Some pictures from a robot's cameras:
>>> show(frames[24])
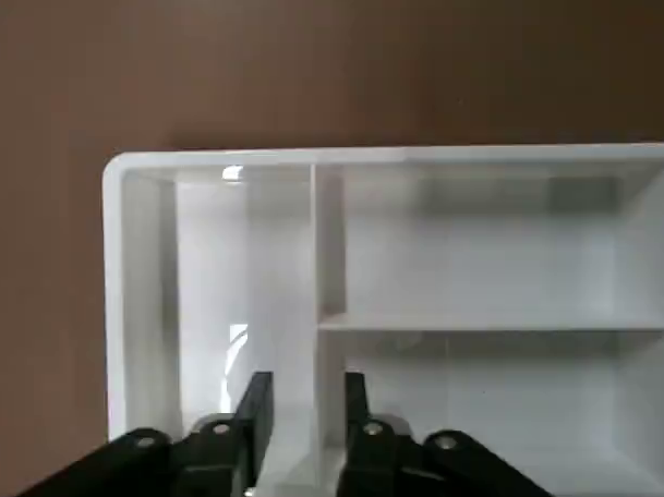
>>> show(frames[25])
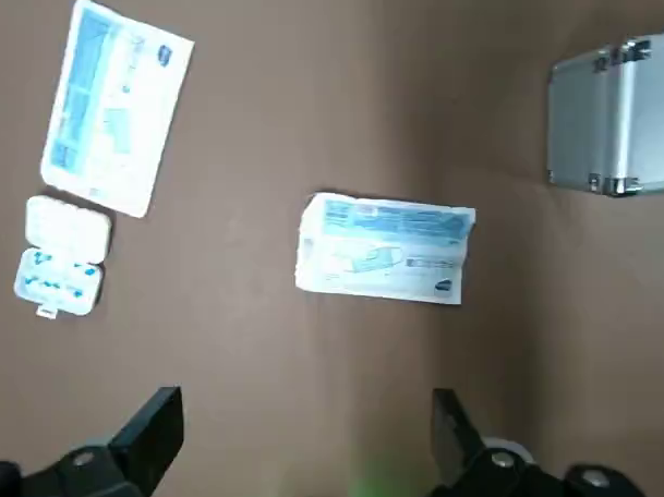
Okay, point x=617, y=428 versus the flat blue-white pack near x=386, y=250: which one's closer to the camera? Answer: The flat blue-white pack near x=386, y=250
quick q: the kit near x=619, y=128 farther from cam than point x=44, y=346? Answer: No
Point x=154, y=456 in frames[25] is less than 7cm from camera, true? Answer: No
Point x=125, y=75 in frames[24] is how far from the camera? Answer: About 20.9cm
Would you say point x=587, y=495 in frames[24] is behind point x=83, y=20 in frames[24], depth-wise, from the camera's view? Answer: No
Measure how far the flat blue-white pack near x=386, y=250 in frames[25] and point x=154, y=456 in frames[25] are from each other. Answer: About 50.2cm
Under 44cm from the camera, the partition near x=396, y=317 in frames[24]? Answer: Yes
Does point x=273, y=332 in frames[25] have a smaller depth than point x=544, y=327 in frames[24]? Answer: No
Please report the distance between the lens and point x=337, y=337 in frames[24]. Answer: About 20.4cm
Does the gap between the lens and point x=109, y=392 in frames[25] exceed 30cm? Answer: Yes
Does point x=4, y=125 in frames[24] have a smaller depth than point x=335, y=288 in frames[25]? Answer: Yes
